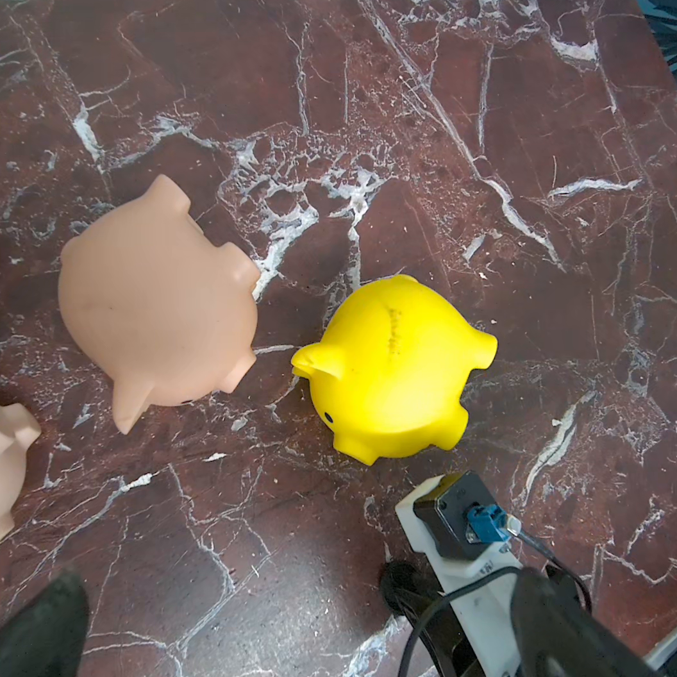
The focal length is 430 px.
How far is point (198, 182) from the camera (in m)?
0.342
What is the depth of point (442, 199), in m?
0.397
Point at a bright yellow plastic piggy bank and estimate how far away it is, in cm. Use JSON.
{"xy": [399, 351], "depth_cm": 25.4}
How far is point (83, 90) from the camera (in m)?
0.331
